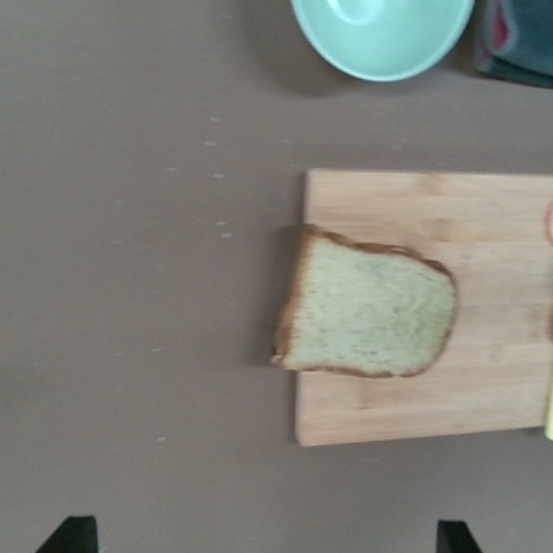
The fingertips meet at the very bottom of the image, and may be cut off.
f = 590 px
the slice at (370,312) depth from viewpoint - 18.4 inches.
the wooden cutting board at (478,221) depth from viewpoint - 18.9 inches.
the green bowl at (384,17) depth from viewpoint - 16.0 inches.
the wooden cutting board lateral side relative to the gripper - Right.
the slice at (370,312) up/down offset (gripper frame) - Up 1.2 inches.
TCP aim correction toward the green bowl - Right 2.5 inches, then up 9.5 inches.
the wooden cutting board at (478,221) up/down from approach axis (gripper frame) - Up 4.1 inches.
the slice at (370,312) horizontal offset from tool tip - Right 2.4 inches.
